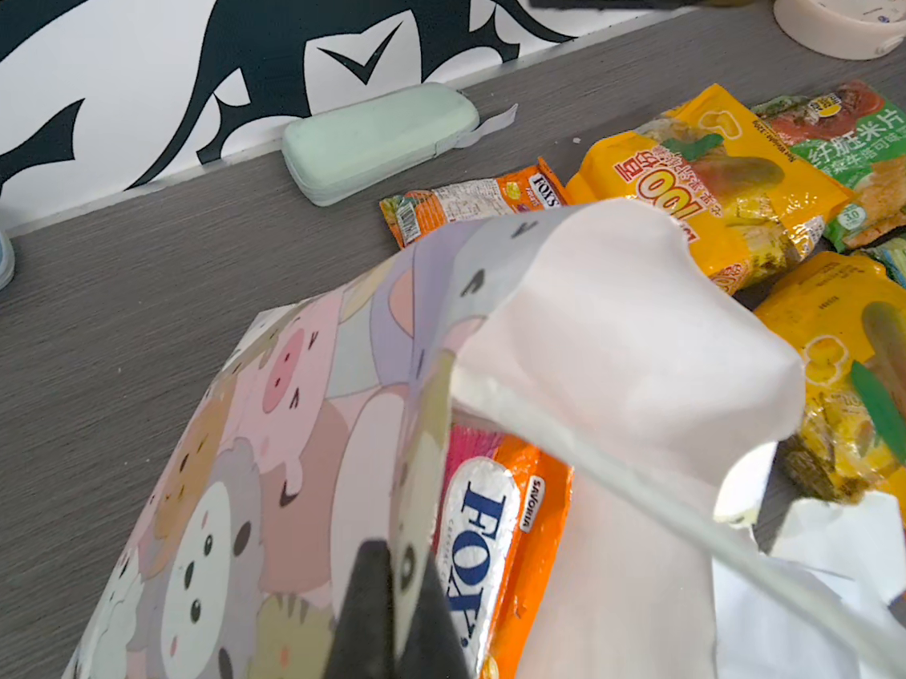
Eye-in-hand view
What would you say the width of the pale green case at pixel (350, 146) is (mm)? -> 70 mm
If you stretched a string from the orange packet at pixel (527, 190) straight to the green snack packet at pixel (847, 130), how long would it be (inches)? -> 11 in
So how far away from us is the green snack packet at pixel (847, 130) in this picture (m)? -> 0.46 m
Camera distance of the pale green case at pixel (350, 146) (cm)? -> 46 cm
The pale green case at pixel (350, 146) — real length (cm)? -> 17 cm
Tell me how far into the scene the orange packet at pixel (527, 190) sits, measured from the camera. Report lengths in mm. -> 462 mm
